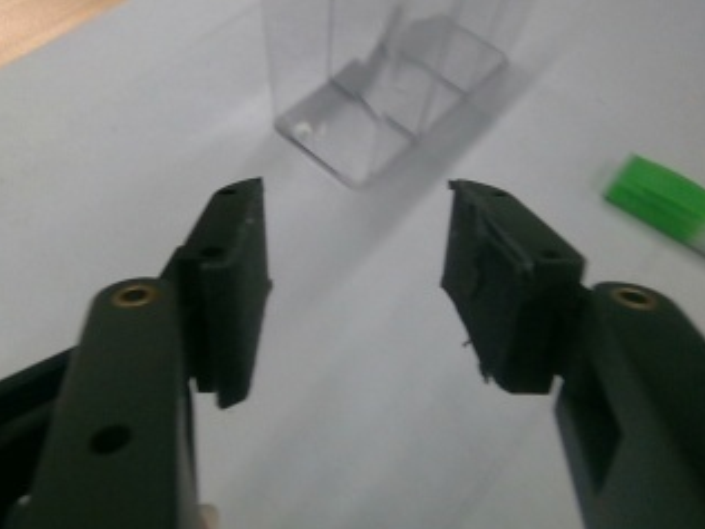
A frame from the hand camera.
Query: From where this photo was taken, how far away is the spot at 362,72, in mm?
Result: 253 mm
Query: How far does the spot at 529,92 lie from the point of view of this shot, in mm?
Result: 255 mm
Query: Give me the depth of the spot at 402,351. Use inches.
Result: 7.3 in
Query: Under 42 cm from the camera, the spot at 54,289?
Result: Yes
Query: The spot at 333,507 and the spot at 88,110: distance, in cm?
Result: 21.4 cm
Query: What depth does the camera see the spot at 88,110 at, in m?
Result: 0.233 m
